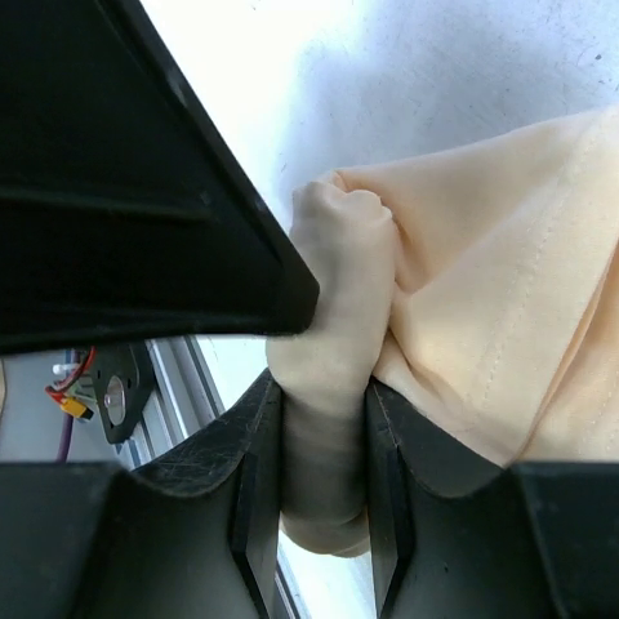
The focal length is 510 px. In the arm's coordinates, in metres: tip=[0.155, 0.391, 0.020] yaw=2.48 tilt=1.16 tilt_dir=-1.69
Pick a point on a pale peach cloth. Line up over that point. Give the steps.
Pale peach cloth: at (531, 277)
Where the gripper would land: (349, 369)
Offset right in the image: about 0.060 m
Offset up in the image: about 0.024 m
Image right, in the arm's axes = (cos(yaw), sin(yaw)) = (cos(2.48), sin(2.48)) = (-0.789, 0.614)
Image up, in the arm's axes = (-sin(yaw), cos(yaw)) = (-0.614, -0.789)
Move = offset right * image right + offset up * image up = 0.060 * (-0.789, 0.614) + 0.024 * (-0.614, -0.789) = (-0.062, 0.018) m
Target = tip + move = (0.155, 0.391) + (-0.062, 0.018) = (0.093, 0.409) m
Length of the move = sqrt((-0.062)^2 + 0.018^2) = 0.065 m
Lined up before moving (within 0.02 m)? 0.065 >= 0.02, so no
